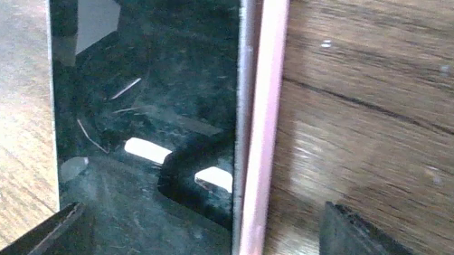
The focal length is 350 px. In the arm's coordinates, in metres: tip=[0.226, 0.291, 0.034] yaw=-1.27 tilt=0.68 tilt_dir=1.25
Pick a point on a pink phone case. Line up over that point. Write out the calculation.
Pink phone case: at (272, 21)
Spot straight below the gripper: (218, 218)
Offset right in the image ≈ 0.015 m
Offset up in the image ≈ 0.054 m
Image right, in the arm's axes = (cos(yaw), sin(yaw)) = (cos(-1.27), sin(-1.27)) = (0.296, -0.955)
Image up, in the arm's axes = (-sin(yaw), cos(yaw)) = (0.955, 0.296)
Move = offset right × image right + offset up × image up = 0.015 × (0.296, -0.955) + 0.054 × (0.955, 0.296) = (0.056, 0.002) m
Target = tip + move = (0.226, 0.291) + (0.056, 0.002) = (0.282, 0.293) m
Length of the move = √(0.056² + 0.002²) = 0.056 m
Already lined up (within 0.02 m)? 0.056 ≥ 0.02, so no
